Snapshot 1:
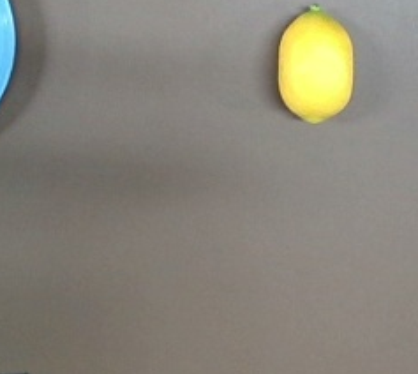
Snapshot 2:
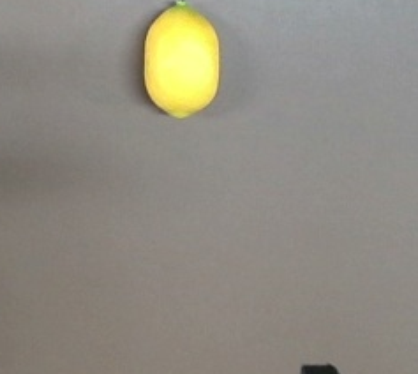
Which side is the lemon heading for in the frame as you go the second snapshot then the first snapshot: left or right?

right

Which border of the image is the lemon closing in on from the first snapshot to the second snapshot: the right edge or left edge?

left edge

